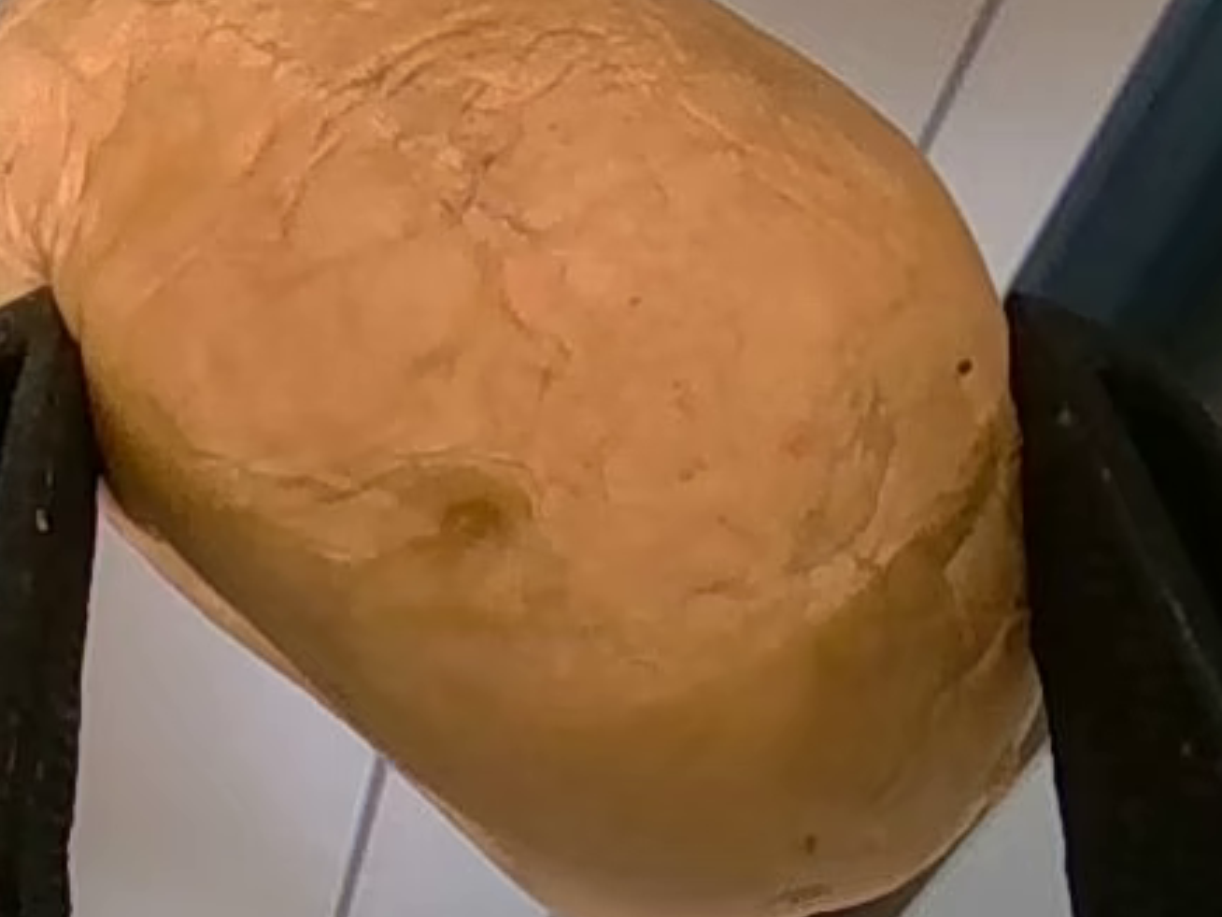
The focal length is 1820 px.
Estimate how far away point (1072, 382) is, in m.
0.106
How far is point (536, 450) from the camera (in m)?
0.101
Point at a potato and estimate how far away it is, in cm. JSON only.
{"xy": [508, 374], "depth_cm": 10.2}
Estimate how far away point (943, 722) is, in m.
0.109
